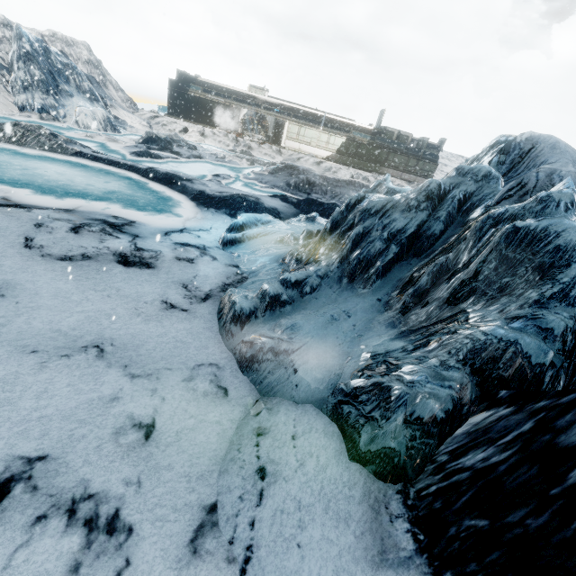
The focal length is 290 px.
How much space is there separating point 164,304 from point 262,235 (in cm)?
475

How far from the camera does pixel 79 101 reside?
23188 mm

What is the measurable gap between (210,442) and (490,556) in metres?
3.31

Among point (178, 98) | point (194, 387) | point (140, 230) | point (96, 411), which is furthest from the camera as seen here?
point (178, 98)

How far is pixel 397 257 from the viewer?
546 centimetres

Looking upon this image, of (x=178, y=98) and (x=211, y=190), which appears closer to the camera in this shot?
(x=211, y=190)

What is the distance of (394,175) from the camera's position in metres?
34.7

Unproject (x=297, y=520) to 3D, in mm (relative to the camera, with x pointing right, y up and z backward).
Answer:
(108, -2668, -3303)

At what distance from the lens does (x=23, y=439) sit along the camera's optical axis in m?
3.57

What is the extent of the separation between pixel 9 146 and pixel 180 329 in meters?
15.8

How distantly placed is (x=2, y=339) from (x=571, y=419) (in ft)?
24.2

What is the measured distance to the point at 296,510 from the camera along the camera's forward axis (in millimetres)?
3373

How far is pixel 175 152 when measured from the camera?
835 inches

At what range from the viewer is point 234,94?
34344 mm

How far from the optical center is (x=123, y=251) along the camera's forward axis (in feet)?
25.1

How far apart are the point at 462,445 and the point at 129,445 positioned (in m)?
4.03

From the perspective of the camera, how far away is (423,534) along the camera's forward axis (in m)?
3.00

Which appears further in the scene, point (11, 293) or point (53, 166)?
point (53, 166)

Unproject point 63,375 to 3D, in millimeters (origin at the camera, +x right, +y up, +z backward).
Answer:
(-3463, -1353, -4441)

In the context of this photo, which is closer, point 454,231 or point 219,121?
point 454,231

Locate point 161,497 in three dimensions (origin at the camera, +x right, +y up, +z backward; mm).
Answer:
(-1491, -2468, -3396)

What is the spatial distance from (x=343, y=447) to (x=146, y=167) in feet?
54.8

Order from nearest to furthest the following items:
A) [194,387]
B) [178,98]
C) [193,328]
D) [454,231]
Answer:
[194,387] → [454,231] → [193,328] → [178,98]
